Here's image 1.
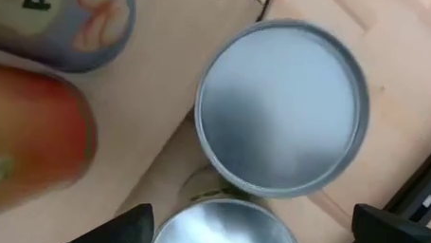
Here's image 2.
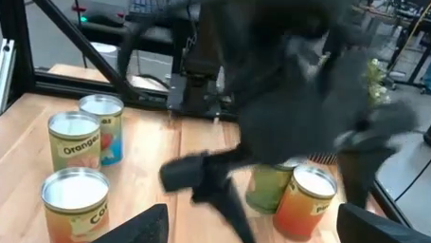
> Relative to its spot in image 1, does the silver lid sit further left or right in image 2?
left
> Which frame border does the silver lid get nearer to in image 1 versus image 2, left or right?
right
